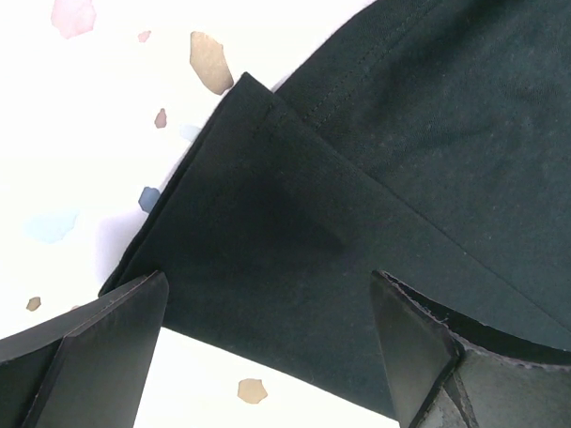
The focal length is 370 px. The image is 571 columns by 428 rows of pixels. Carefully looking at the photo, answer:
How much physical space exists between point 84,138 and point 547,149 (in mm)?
200

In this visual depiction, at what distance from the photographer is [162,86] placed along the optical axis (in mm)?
124

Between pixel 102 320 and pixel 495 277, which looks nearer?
pixel 102 320

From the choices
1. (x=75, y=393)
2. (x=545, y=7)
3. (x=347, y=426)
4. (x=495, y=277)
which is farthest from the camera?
(x=347, y=426)

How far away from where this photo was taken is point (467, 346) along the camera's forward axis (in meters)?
0.07

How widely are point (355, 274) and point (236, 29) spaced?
117mm

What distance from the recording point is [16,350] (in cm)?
7.2

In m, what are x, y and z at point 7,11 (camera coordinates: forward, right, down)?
(0.107, -0.081, -0.059)

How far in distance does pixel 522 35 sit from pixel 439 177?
64 millimetres

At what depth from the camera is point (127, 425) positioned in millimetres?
110

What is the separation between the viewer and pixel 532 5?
0.14 m

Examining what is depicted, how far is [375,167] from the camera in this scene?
0.15 meters

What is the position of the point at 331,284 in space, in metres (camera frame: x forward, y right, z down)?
(0.175, 0.022, 0.034)

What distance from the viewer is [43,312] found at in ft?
0.48

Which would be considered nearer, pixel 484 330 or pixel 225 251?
pixel 484 330

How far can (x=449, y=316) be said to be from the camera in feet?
0.31

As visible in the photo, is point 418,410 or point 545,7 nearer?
point 418,410

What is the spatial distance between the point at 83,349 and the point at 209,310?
0.259 ft

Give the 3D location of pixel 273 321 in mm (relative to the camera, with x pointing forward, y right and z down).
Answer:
(175, -6, 52)

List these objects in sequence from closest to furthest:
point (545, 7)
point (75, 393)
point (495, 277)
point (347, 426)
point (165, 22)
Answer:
point (75, 393) → point (165, 22) → point (545, 7) → point (495, 277) → point (347, 426)

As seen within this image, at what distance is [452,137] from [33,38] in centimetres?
15.7

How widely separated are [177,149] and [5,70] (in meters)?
0.06

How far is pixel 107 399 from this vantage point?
98mm
